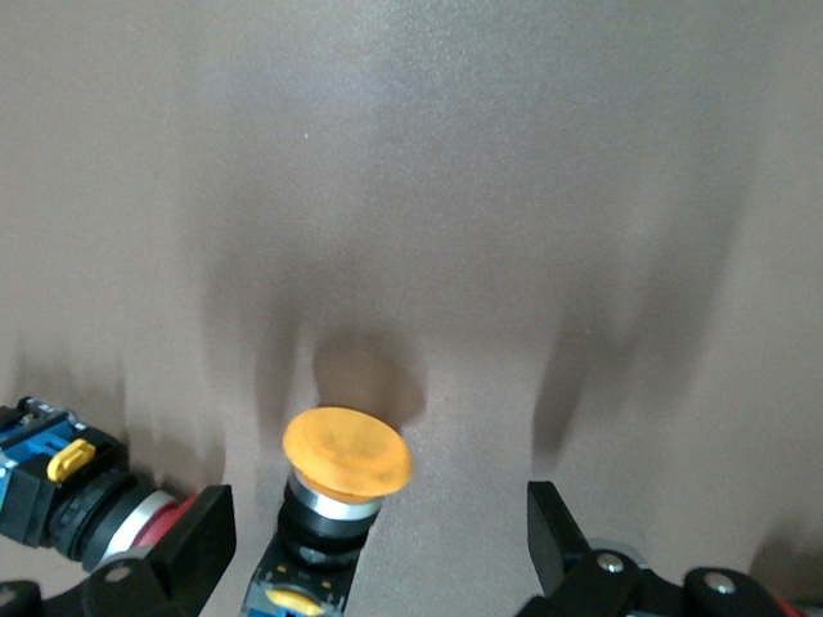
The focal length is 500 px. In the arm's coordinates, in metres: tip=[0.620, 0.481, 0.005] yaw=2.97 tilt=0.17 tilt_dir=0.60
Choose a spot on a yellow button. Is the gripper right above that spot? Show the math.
Yellow button: at (342, 462)
Going straight down, the gripper lands at: (381, 491)
Error right in the picture ~ -0.005 m
Error up in the picture ~ 0.025 m
Picture right, in the arm's axes = (cos(yaw), sin(yaw)) = (cos(2.97), sin(2.97)) = (-0.985, 0.171)
Picture up, in the arm's axes = (-sin(yaw), cos(yaw)) = (-0.171, -0.985)
Move = error right * picture right + error up * picture up = -0.005 * (-0.985, 0.171) + 0.025 * (-0.171, -0.985) = (0.001, -0.025) m
Target = tip + move = (0.620, 0.481) + (0.001, -0.025) = (0.621, 0.456) m
Length of the move = sqrt(0.001**2 + (-0.025)**2) = 0.025 m
Lined up (within 0.02 m)? 0.025 >= 0.02, so no
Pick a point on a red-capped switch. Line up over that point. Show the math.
Red-capped switch: at (79, 495)
Going straight down, the gripper lands at: (381, 491)
Error right in the picture ~ -0.088 m
Error up in the picture ~ 0.007 m
Picture right, in the arm's axes = (cos(yaw), sin(yaw)) = (cos(2.97), sin(2.97)) = (-0.985, 0.171)
Picture up, in the arm's axes = (-sin(yaw), cos(yaw)) = (-0.171, -0.985)
Move = error right * picture right + error up * picture up = -0.088 * (-0.985, 0.171) + 0.007 * (-0.171, -0.985) = (0.085, -0.022) m
Target = tip + move = (0.620, 0.481) + (0.085, -0.022) = (0.705, 0.459) m
Length of the move = sqrt(0.085**2 + (-0.022)**2) = 0.088 m
Already lined up (within 0.02 m)? 0.088 >= 0.02, so no
